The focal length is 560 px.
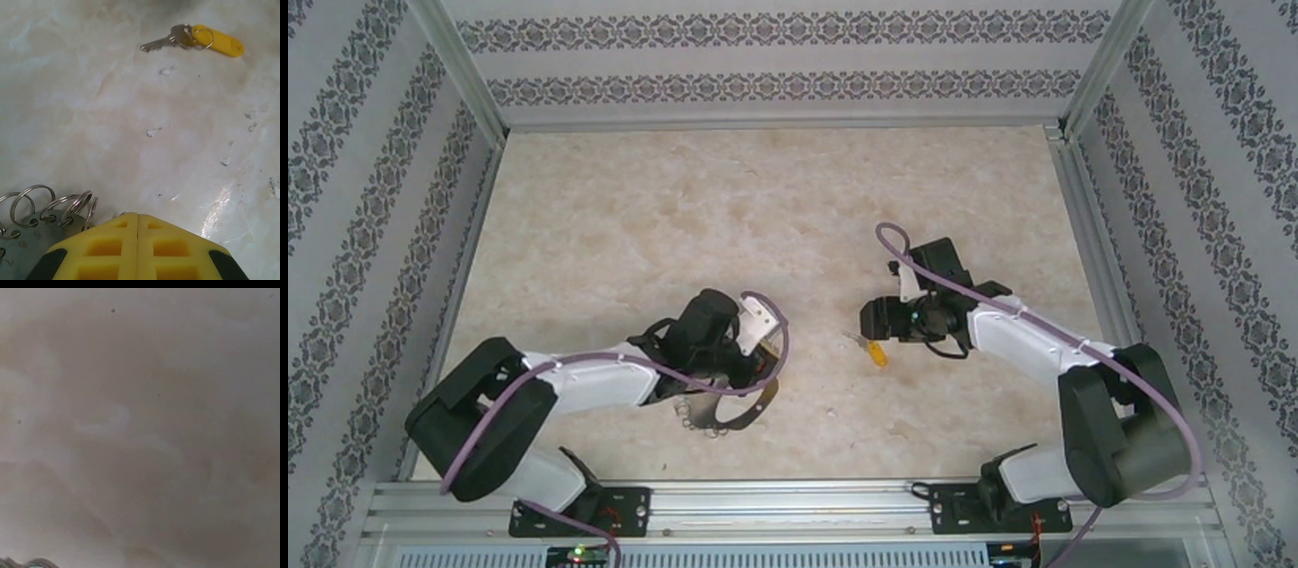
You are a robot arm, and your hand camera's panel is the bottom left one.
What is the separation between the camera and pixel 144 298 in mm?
128

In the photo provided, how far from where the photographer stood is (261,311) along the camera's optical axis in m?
0.12

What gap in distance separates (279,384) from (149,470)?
3.3 centimetres

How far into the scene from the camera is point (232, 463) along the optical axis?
0.12 meters

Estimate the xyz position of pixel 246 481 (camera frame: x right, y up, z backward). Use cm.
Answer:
(2.2, -1.2, -12.3)

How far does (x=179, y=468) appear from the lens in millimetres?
127

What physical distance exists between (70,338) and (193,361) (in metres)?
0.03

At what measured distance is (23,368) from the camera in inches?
5.32

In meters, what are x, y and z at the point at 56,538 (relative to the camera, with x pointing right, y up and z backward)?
(-0.020, -0.027, -0.134)

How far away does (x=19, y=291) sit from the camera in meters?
0.14

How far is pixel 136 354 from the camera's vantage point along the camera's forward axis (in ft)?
0.42

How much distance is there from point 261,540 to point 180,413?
3.2 centimetres

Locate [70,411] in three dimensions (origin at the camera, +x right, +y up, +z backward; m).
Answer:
(-0.017, 0.004, -0.133)

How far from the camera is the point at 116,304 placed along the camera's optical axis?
5.11 inches

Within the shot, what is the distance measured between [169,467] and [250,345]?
31 mm

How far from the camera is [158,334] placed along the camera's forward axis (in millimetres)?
128

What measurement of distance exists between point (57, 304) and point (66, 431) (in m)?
0.03
